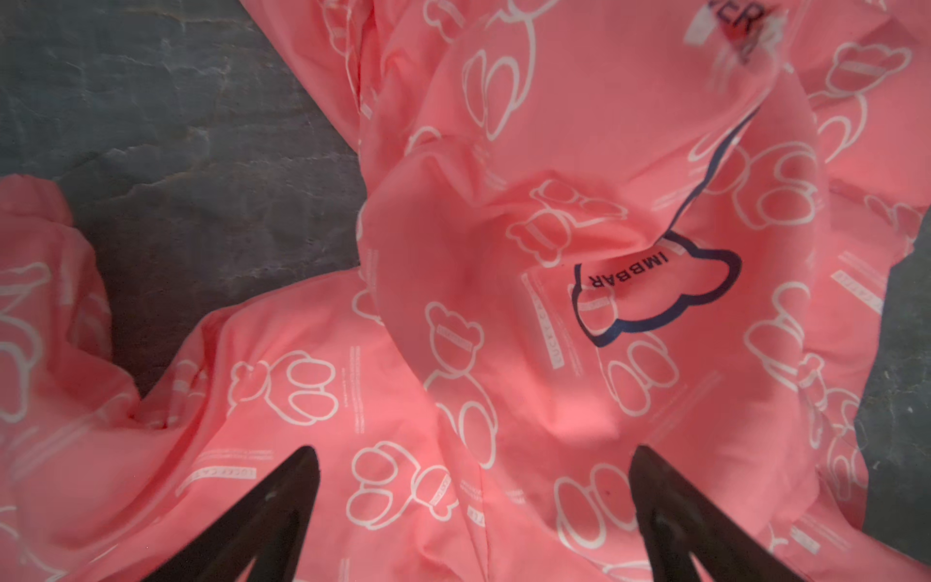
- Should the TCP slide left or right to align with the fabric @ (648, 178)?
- Right.
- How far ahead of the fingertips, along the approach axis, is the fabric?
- Around 5 cm.
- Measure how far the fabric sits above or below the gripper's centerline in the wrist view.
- Up: 7 cm.
